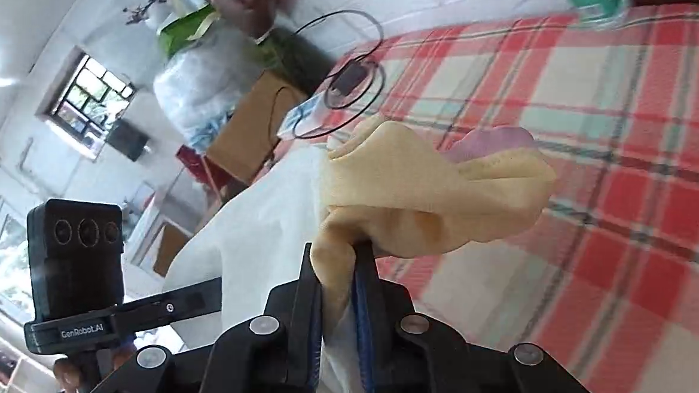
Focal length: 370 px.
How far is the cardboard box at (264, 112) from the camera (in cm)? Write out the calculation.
Real size ≈ 34.0 cm
Edge pixels: (226, 170), (286, 82)
Apparent size = √((286 - 226)² + (170 - 82)²) = 107 px
Depth = focal length · real size / apparent size = 370 · 34.0 / 107 = 117.6 cm
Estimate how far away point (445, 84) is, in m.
0.489
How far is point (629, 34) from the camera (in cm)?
25.7
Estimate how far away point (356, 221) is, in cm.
11.2
